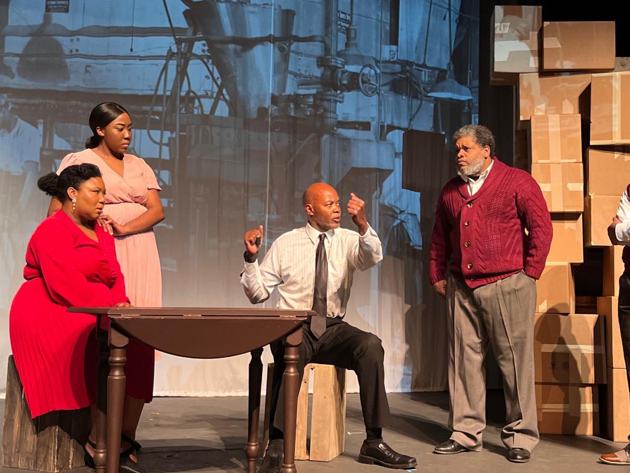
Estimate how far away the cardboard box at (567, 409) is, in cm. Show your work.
Opposite edges: (537, 409), (598, 409)
Actual span ≈ 32.9 cm
Apparent span = 598 - 537 = 61 px
Focal length ≈ 800 px
Distance from the camera = focal length · actual span / apparent span = 800 · 32.9 / 61 = 431.5 cm
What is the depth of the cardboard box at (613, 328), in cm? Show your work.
Opposite edges: (606, 296), (614, 368)
Actual span ≈ 37.5 cm
Apparent span = √((614 - 606)² + (368 - 296)²) = 72 px
Distance from the camera = focal length · actual span / apparent span = 800 · 37.5 / 72 = 416.7 cm
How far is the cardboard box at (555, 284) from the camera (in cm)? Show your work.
Opposite edges: (555, 262), (555, 313)
Actual span ≈ 27.7 cm
Apparent span = 313 - 262 = 51 px
Distance from the camera = focal length · actual span / apparent span = 800 · 27.7 / 51 = 434.5 cm
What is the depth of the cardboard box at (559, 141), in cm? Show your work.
Opposite edges: (530, 138), (581, 138)
Actual span ≈ 28.0 cm
Apparent span = 581 - 530 = 51 px
Distance from the camera = focal length · actual span / apparent span = 800 · 28.0 / 51 = 439.2 cm
